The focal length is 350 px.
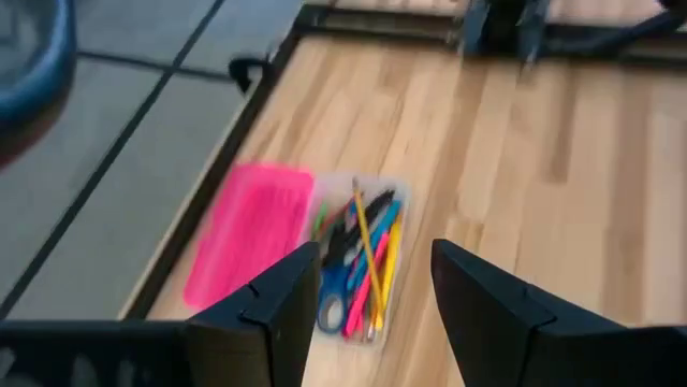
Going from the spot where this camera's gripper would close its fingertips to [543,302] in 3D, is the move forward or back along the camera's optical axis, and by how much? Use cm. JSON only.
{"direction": "back", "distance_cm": 4.4}

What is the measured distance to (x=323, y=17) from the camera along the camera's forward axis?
0.682m

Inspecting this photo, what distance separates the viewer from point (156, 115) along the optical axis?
197.3cm

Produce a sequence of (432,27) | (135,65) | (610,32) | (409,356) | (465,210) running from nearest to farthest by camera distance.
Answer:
1. (409,356)
2. (465,210)
3. (610,32)
4. (432,27)
5. (135,65)

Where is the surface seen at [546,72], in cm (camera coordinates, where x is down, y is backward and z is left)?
(-19.6, -54.3, -31.7)

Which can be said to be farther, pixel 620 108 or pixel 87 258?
pixel 87 258

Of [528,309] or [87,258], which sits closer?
[528,309]

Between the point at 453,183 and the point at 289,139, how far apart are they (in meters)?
0.274

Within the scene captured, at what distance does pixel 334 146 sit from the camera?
1.829ft

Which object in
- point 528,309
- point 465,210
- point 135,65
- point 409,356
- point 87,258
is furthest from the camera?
point 135,65

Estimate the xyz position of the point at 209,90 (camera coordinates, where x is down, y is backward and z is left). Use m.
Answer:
(-0.607, -1.983, 0.779)

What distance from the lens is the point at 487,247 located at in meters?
0.442

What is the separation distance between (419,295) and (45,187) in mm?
2280

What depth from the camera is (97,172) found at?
6.116 ft

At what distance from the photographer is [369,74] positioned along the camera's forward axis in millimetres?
611

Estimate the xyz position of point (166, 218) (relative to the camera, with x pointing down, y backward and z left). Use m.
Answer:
(0.103, -1.648, 0.852)

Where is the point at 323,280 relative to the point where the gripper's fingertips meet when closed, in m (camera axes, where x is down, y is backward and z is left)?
(0.085, -0.329, 0.038)

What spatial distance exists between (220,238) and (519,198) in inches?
16.47

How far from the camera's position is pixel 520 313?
0.062 metres

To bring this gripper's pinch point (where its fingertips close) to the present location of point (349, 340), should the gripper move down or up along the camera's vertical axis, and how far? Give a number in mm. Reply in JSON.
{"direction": "down", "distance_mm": 151}

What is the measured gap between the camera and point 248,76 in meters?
0.660

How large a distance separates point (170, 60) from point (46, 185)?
1001 millimetres

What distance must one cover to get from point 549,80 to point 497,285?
1.900 feet

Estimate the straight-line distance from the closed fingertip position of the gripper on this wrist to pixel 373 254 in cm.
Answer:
33.5

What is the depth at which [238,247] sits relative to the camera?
503mm

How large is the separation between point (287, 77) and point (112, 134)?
181.8cm
